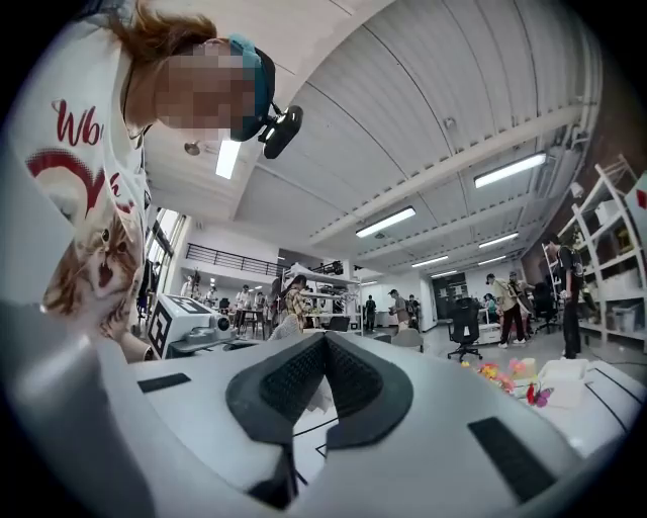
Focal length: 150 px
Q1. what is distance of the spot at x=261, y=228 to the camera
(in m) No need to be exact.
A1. approx. 3.57 m

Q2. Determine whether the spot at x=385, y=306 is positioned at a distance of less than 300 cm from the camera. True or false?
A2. false

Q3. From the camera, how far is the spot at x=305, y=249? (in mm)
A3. approx. 4537 mm

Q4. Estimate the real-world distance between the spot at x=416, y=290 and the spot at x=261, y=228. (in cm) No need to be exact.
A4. approx. 515 cm

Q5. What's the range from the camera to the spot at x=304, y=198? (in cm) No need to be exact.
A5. approx. 266 cm

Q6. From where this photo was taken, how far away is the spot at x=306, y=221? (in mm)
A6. approx. 3357 mm

